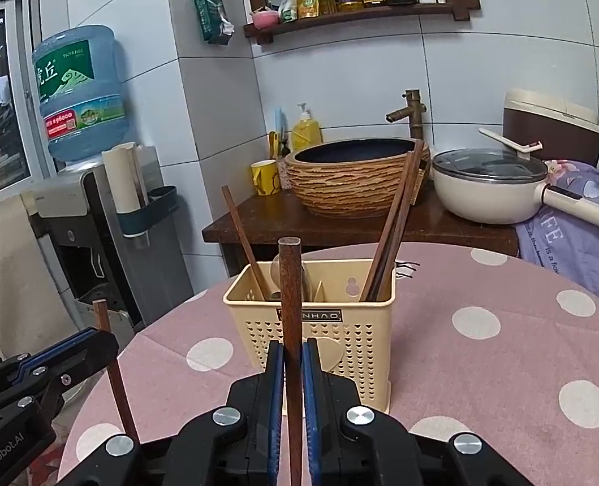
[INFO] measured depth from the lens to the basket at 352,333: 0.267 metres
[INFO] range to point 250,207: 1.049 metres
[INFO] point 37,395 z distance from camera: 0.097 metres
